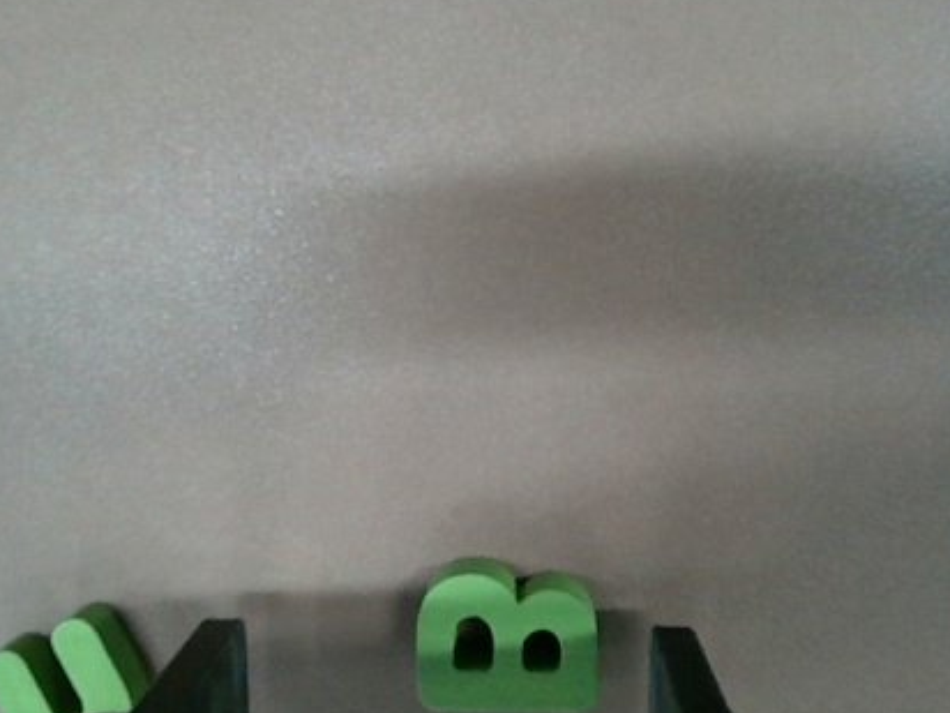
> Which side would I find the small green letter near [503, 647] on relative to my fingers, left or right? Tell me briefly.
The small green letter near [503, 647]? right.
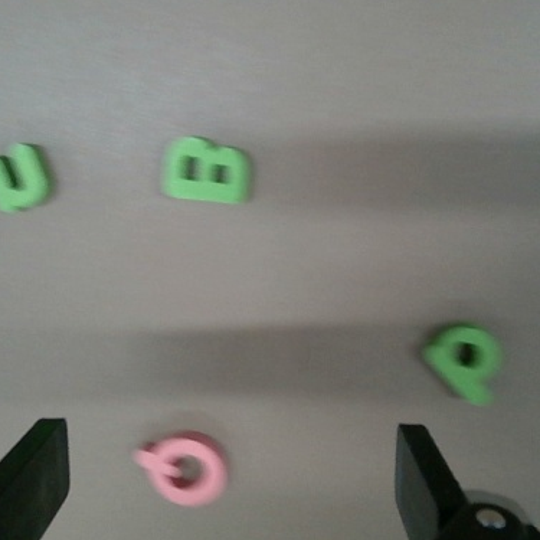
> Which side would I find the small green letter near [462, 354] on relative to my fingers, left or right? Tell me briefly.
The small green letter near [462, 354]? right.
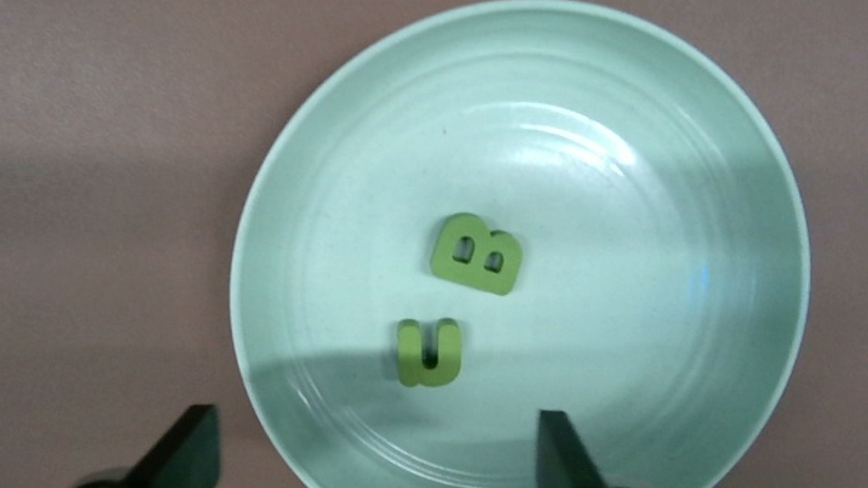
> Which side would I find the small green letter near [474, 256] on relative to my fingers, left or right? Tell me briefly.
The small green letter near [474, 256]? right.
